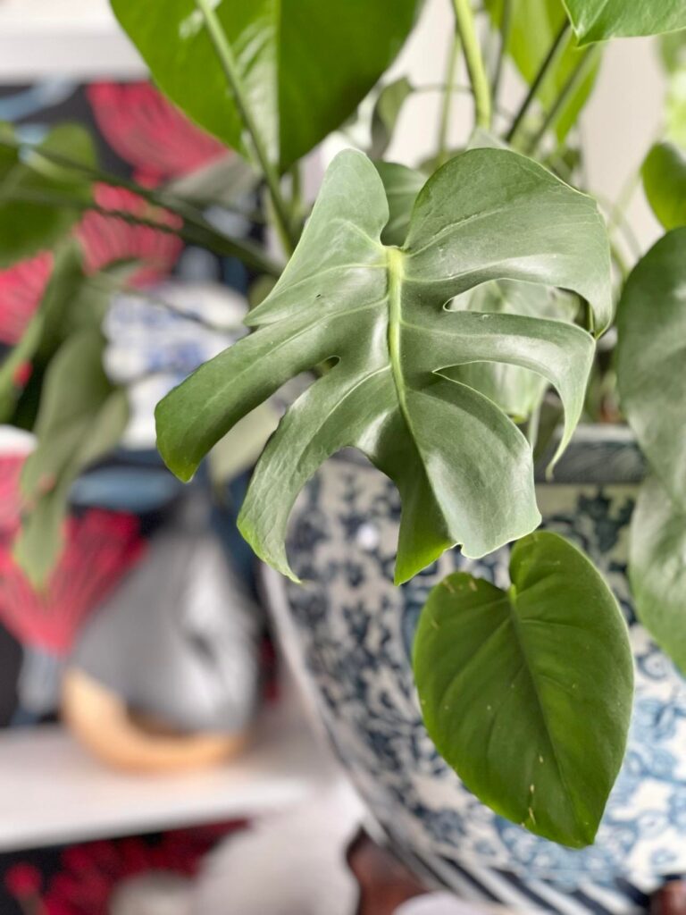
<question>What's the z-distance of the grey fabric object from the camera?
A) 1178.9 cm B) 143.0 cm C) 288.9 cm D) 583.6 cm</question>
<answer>B</answer>
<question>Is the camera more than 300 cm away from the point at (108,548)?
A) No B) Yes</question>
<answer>A</answer>
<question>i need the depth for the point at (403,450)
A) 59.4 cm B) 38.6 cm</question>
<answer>A</answer>
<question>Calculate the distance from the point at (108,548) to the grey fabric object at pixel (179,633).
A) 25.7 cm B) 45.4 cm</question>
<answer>A</answer>
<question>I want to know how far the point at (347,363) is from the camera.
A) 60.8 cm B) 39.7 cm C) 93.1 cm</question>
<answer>A</answer>
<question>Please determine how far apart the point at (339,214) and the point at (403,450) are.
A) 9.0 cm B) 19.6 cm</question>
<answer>A</answer>
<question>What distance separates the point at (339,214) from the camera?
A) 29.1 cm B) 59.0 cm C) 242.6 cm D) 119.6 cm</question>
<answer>B</answer>
